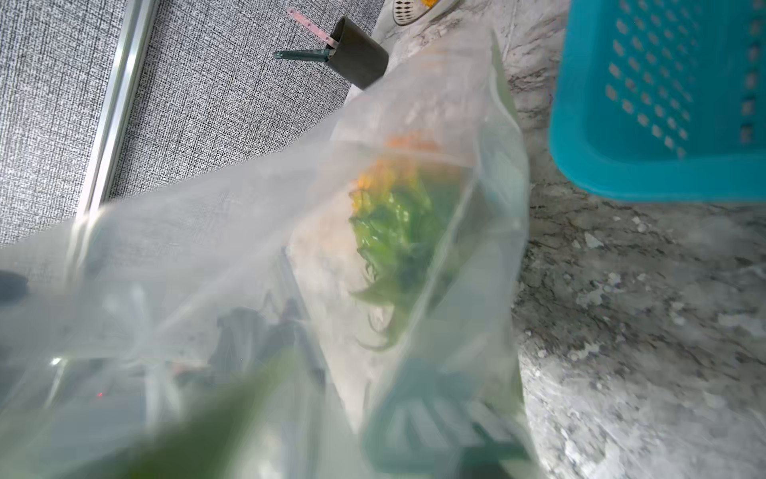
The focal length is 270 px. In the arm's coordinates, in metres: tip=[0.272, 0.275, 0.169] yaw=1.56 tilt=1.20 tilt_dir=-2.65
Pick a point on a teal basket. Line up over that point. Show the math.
Teal basket: pixel (658, 122)
Where the gripper would land: (555, 388)
Error right in the image ≈ 0.100 m
Error up in the image ≈ 0.110 m
Image right, in the arm's axes = (cos(yaw), sin(yaw)) = (cos(1.56), sin(1.56)) = (0.011, 1.000)
Image up, in the arm's axes = (-sin(yaw), cos(yaw)) = (-1.000, 0.011)
Move = error right × image right + error up × image up = 0.100 × (0.011, 1.000) + 0.110 × (-1.000, 0.011) = (-0.109, 0.101) m
New position = tip + move = (0.272, 0.275) + (-0.109, 0.101) = (0.163, 0.376) m
Length of the move = √((-0.109)² + 0.101²) = 0.149 m
Already lined up (within 0.02 m)? 0.149 ≥ 0.02, so no
